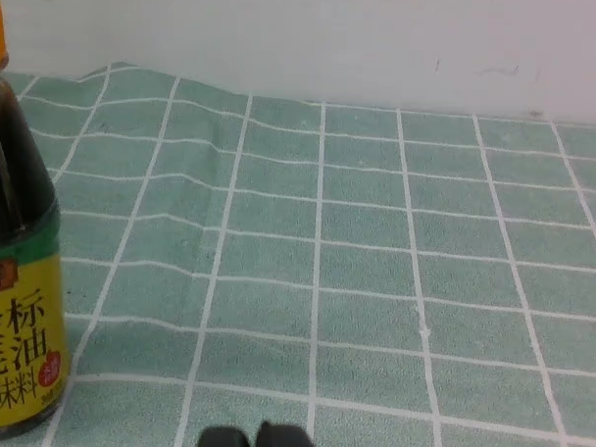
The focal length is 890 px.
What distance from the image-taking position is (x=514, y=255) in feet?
1.547

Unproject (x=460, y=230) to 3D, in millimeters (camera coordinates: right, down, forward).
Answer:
(87, 4, 488)

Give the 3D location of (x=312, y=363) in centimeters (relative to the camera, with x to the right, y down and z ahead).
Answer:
(0.6, 6.1, 38.5)

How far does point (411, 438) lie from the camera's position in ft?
1.158

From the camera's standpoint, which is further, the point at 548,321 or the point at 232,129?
the point at 232,129

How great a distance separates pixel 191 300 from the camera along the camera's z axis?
1.354ft

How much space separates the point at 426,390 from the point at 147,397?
0.385ft

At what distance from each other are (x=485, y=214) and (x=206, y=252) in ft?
0.529

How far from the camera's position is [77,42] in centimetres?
58.6

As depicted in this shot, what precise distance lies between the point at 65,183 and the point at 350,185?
163 mm

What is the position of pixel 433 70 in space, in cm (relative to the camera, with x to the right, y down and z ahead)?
(8.8, -10.0, 59.6)

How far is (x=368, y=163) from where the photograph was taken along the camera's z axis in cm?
54.4

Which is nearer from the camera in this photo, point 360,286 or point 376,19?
point 360,286

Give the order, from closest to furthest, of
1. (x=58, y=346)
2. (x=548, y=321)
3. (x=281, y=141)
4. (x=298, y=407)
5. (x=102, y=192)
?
(x=58, y=346)
(x=298, y=407)
(x=548, y=321)
(x=102, y=192)
(x=281, y=141)

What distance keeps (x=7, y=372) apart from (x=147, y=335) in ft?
0.290

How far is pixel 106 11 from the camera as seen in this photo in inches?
22.64

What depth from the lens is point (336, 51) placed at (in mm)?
590

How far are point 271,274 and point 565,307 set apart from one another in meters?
0.142

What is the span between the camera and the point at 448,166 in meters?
0.548

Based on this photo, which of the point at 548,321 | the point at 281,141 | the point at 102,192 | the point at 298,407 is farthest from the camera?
the point at 281,141

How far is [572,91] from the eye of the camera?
0.604 meters

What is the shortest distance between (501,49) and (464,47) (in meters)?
0.023

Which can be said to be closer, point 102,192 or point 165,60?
point 102,192
